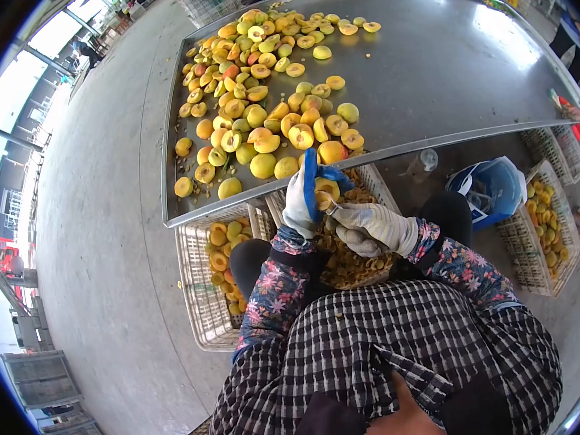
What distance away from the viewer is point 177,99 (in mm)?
785

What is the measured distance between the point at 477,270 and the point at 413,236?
132 mm

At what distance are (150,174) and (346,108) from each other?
1510 mm

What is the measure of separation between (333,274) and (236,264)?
398 millimetres

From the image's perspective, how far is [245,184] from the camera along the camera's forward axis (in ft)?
2.049

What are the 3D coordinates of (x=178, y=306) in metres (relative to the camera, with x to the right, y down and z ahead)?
(-0.656, 0.510, 1.107)

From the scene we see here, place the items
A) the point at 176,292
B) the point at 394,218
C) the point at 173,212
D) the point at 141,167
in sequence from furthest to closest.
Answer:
the point at 141,167
the point at 176,292
the point at 173,212
the point at 394,218

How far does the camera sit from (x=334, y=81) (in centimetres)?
57.1

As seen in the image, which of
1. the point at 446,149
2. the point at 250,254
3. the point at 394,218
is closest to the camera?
the point at 394,218

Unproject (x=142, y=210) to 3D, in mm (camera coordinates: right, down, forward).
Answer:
(-1079, -58, 1382)

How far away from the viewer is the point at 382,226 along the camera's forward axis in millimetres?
311

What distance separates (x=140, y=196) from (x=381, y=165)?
1644 millimetres

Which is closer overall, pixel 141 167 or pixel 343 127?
pixel 343 127

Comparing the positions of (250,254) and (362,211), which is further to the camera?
(250,254)

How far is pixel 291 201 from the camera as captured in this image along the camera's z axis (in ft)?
1.220

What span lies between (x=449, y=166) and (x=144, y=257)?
6.234 ft

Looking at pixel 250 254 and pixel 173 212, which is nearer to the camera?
pixel 250 254

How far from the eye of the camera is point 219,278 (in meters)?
0.974

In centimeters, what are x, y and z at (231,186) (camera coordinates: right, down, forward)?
(-15.9, -8.5, 59.2)

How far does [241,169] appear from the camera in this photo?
625 mm

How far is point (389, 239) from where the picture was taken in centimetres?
31.9

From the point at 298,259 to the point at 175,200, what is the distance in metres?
0.516

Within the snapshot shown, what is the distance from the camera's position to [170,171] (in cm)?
68.9
